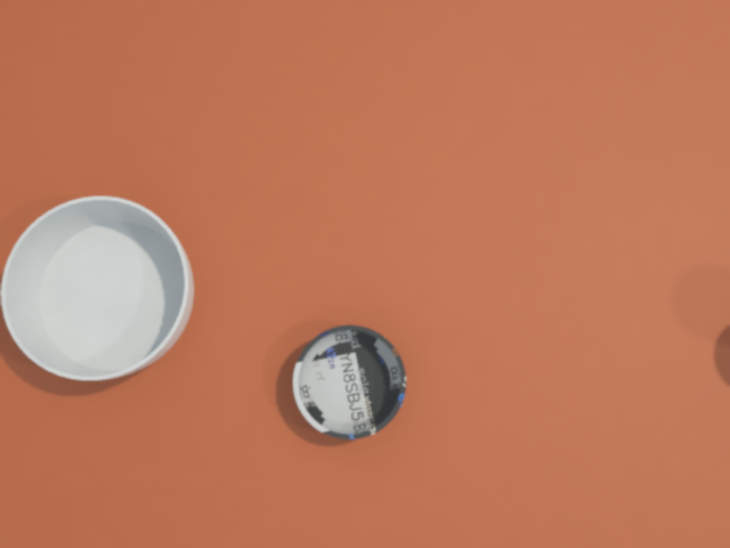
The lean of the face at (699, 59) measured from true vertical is 90 degrees.
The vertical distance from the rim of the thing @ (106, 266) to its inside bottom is 0.026 m.
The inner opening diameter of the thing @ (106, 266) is 0.078 m.
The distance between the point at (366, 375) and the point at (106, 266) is 0.133 m.
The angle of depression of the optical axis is 80 degrees.
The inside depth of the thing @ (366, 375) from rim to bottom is 0.013 m.
